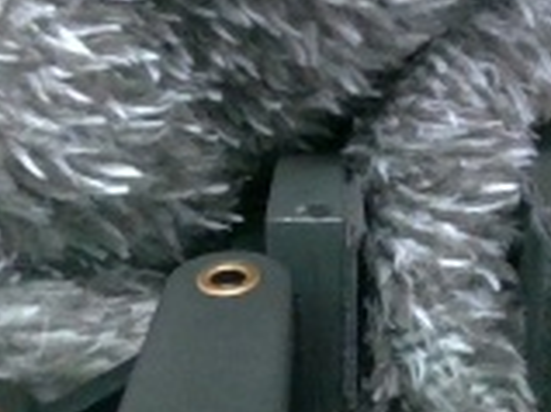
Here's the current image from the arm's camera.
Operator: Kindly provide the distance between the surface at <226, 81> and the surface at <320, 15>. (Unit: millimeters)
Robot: Close to 16 mm.
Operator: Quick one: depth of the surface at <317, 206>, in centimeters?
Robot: 8.4 cm or so.
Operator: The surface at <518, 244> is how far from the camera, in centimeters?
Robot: Maybe 8.6 cm.
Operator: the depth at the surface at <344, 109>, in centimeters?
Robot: Approximately 9.4 cm.
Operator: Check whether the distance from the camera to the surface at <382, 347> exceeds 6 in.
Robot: nope
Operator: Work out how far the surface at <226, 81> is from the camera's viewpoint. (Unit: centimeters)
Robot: That's 10.5 cm.
